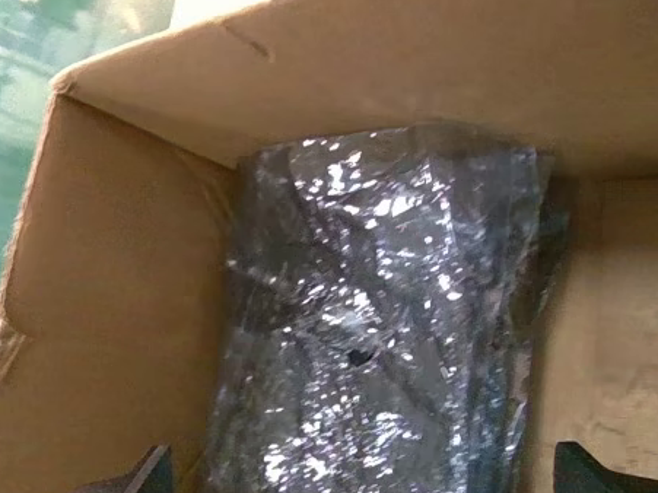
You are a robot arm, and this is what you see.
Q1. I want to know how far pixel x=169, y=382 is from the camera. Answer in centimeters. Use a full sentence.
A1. Measured from the camera, pixel x=169, y=382 is 28.3 cm away.

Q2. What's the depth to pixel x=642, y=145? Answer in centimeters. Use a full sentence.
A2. The range from the camera to pixel x=642, y=145 is 20.0 cm.

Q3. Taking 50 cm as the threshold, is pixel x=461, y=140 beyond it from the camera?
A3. No

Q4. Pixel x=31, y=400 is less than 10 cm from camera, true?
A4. No

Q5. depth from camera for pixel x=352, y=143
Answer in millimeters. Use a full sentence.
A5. Measured from the camera, pixel x=352, y=143 is 238 mm away.

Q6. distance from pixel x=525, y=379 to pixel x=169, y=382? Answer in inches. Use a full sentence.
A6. Going straight from pixel x=525, y=379 to pixel x=169, y=382 covers 6.6 in.

